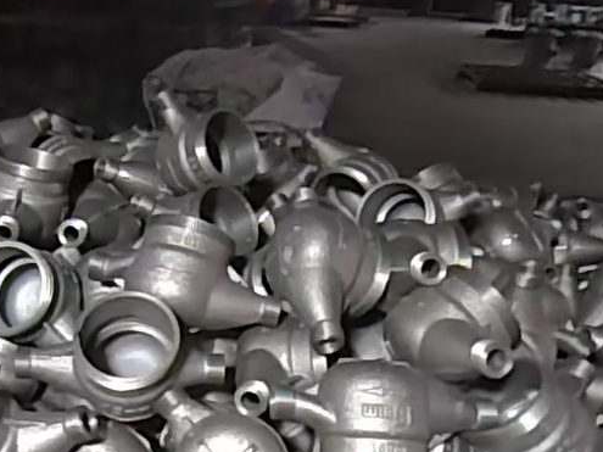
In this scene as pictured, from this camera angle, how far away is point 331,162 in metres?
0.870

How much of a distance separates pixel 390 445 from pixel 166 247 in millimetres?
227

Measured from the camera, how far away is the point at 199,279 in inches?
23.53

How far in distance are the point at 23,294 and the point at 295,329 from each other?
24.9cm

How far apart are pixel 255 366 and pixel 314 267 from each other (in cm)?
9.2

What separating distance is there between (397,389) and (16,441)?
0.267m

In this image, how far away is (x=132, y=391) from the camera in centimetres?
55.0

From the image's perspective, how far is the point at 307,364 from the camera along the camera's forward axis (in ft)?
1.985

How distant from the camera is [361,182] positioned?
2.746 ft

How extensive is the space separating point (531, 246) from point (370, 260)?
292mm

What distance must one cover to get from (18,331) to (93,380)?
9.8 cm

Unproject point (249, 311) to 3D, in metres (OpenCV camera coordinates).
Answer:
(-0.043, 0.070, 0.617)

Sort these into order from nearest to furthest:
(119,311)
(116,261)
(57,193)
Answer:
(119,311), (116,261), (57,193)

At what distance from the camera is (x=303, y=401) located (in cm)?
53.3

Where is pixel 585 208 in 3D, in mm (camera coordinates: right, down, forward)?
(378, -20, 1103)

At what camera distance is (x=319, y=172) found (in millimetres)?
846

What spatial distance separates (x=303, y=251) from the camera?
23.90 inches

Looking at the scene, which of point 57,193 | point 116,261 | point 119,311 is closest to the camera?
point 119,311

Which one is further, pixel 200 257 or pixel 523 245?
pixel 523 245

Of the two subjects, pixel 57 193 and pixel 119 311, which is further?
pixel 57 193

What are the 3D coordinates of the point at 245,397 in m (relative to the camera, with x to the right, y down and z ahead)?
(-0.043, 0.129, 0.566)

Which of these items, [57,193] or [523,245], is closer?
[57,193]

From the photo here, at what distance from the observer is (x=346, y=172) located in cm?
85.6
